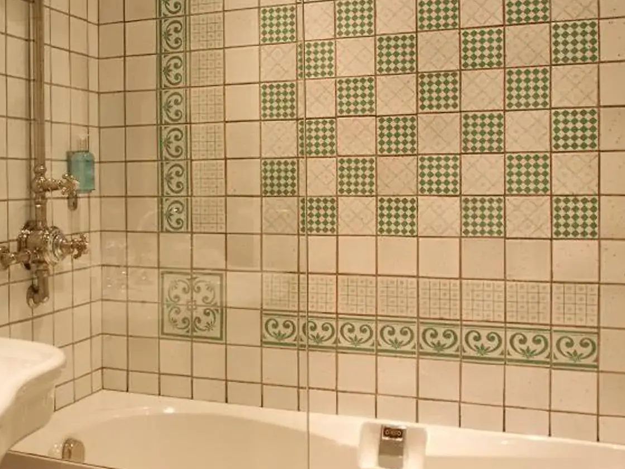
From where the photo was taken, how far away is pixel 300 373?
199 cm

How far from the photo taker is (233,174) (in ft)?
6.37

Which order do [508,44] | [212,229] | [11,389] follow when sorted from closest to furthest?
[11,389] → [212,229] → [508,44]

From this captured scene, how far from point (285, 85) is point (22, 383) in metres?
1.11

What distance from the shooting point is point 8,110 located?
1.89m

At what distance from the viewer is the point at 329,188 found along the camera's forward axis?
236 cm

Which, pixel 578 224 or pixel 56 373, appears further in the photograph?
pixel 578 224

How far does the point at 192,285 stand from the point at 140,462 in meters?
0.45

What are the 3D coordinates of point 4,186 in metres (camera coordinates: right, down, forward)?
(-0.79, -0.12, 1.89)

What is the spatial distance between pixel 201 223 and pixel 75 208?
14.3 inches

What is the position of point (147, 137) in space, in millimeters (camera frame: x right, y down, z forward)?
(-436, -254, 2015)

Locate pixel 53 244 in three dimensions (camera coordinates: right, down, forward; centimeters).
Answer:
(-69, 3, 199)

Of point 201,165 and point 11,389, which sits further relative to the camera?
point 201,165

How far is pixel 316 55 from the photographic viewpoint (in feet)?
7.57

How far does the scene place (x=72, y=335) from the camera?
203 centimetres

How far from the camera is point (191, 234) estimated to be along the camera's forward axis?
1953 millimetres

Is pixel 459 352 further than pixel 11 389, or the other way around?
pixel 459 352

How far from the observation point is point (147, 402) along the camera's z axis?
206cm

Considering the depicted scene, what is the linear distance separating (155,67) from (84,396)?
0.90 m

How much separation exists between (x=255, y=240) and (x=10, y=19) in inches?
33.4

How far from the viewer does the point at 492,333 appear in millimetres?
2335

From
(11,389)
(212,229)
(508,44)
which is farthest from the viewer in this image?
(508,44)

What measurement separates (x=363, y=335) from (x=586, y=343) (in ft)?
1.82
